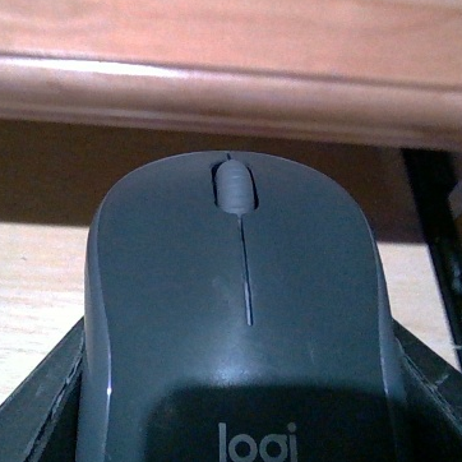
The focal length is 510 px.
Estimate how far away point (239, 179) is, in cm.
9.8
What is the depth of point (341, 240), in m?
0.094
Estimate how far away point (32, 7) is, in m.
0.145
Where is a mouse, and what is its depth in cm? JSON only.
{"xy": [244, 388], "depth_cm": 7.4}
